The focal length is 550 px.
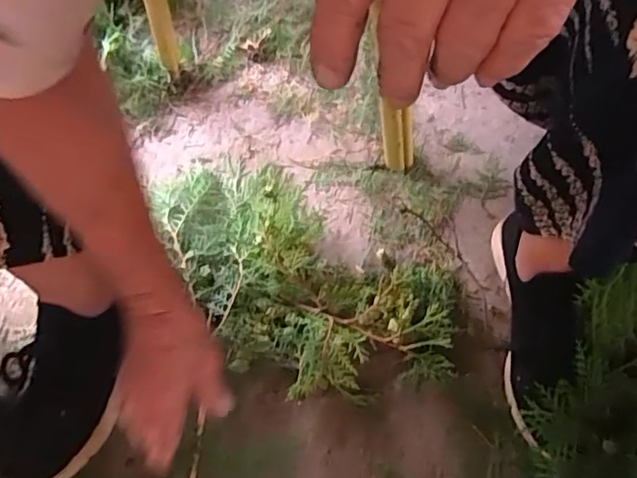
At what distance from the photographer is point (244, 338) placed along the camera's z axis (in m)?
0.53

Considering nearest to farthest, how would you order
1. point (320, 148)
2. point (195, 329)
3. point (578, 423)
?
point (195, 329)
point (578, 423)
point (320, 148)

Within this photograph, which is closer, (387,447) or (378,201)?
(387,447)

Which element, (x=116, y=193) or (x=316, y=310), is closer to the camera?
(x=116, y=193)

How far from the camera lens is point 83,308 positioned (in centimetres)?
48.1

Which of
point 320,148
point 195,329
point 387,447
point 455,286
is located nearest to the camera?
point 195,329

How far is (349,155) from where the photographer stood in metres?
0.65

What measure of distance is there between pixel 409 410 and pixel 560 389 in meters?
0.14

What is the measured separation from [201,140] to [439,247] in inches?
12.27

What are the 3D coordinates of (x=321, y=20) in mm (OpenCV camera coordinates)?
(1, -77, 194)

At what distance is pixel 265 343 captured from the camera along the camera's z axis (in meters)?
0.53

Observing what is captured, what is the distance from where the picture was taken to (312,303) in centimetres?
54.9

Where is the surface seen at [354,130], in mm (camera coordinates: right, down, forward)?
(43, -130, 661)

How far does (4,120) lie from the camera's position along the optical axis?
295mm

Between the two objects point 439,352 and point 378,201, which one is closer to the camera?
point 439,352

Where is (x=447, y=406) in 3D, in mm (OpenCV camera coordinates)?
(120, 156, 513)

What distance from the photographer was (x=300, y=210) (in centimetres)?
61.3

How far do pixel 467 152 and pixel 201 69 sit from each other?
34.9 cm

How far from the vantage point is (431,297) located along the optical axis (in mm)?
534

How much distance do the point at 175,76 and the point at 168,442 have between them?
456 millimetres

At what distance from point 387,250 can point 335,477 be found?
0.23 m

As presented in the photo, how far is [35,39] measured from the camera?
0.774 ft

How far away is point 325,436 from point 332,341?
0.286ft
